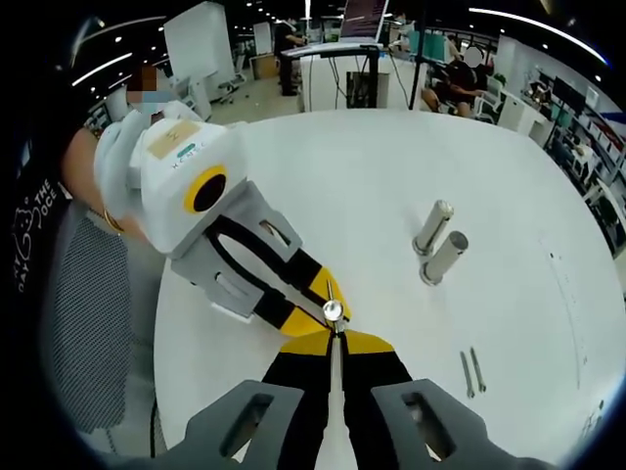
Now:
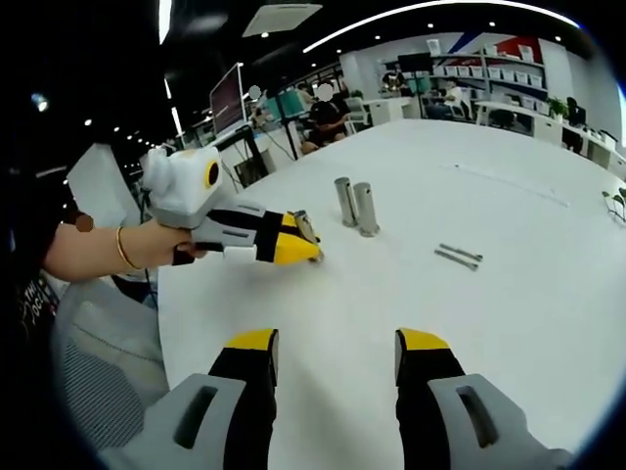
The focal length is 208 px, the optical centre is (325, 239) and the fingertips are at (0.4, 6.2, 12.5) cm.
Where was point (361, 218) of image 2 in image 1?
[434, 259]
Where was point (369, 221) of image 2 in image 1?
[437, 269]
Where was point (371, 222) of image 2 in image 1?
[438, 271]
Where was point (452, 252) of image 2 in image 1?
[472, 364]
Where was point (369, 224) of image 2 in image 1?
[435, 271]
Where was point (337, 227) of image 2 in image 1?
[405, 242]
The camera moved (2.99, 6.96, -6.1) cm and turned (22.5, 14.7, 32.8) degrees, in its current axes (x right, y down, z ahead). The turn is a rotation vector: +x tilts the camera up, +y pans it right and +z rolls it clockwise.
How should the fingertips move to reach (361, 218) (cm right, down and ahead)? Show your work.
In image 1: (434, 259)
Lens distortion: small
With the camera's turn undone = (434, 259) rotated by (-22.5, -14.7, -32.8) degrees = (395, 289)
Parallax in y = 289 - 218 = 71 px
Pixels from centre = 289 - 239 = 50 px
Depth = (focal length * move down - pixels from centre * move ahead) / parallax = (208 * 6.96 - 50 * (-6.1)) / 71 = (1447.68 - (-305)) / 71 = 1752.68 / 71 = 24.7 cm
Right of the camera = (x - centre x) * depth / focal length = (361 - 325) * 24.7 / 208 = 4.3 cm
Down from the camera = (y - centre y) * depth / focal length = (218 - 239) * 24.7 / 208 = -2.5 cm
Offset = (right, down, depth) - fingertips = (4.3, -2.5, 24.7) - (0.4, 6.2, 12.5) = (3.9, -8.7, 12.2) cm
Between the fingers? no
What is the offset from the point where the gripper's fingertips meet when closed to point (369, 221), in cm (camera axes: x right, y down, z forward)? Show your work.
In image 1: (437, 269)
Lens distortion: noticeable, but triangulation still works here
With the camera's turn undone = (437, 269) rotated by (-22.5, -14.7, -32.8) degrees = (404, 296)
Parallax in y = 296 - 221 = 75 px
Pixels from centre = 296 - 239 = 57 px
Depth = (focal length * move down - pixels from centre * move ahead) / parallax = (208 * 6.96 - 57 * (-6.1)) / 75 = (1447.68 - (-347.7)) / 75 = 1795.38 / 75 = 23.9 cm
Right of the camera = (x - centre x) * depth / focal length = (369 - 325) * 23.9 / 208 = 5.1 cm
Down from the camera = (y - centre y) * depth / focal length = (221 - 239) * 23.9 / 208 = -2.1 cm
Offset = (right, down, depth) - fingertips = (5.1, -2.1, 23.9) - (0.4, 6.2, 12.5) = (4.7, -8.3, 11.4) cm
Between the fingers? no
